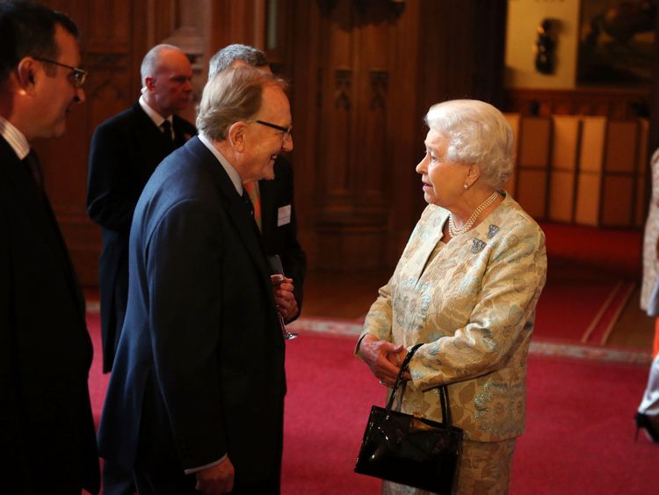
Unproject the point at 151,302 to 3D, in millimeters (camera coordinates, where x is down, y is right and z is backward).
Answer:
(131, -419, -2113)

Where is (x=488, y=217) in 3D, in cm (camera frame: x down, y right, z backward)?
(-8, 45, -253)

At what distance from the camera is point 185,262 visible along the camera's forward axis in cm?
208

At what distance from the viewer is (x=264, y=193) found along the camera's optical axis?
3293 millimetres

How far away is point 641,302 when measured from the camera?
6.22m

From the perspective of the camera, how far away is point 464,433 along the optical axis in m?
2.52

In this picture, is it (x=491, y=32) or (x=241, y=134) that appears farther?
(x=491, y=32)

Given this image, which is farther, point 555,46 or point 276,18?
point 555,46

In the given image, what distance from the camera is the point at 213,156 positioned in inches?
89.7

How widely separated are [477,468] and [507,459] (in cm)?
12

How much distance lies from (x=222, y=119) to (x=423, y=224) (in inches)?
31.3

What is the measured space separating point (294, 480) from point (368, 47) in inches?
219

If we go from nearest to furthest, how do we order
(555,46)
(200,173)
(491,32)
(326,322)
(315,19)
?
1. (200,173)
2. (326,322)
3. (315,19)
4. (491,32)
5. (555,46)

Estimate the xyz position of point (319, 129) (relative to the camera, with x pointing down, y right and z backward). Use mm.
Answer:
(-1145, -98, -8719)

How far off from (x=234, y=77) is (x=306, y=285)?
5892 millimetres

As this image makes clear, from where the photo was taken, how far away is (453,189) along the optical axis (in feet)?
8.32

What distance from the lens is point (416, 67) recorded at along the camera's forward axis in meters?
8.80

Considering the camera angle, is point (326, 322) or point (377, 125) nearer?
point (326, 322)

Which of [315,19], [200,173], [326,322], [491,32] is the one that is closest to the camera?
[200,173]

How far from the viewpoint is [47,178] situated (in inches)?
299

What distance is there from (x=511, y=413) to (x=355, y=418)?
229cm

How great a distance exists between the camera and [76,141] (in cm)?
755

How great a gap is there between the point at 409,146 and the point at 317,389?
165 inches
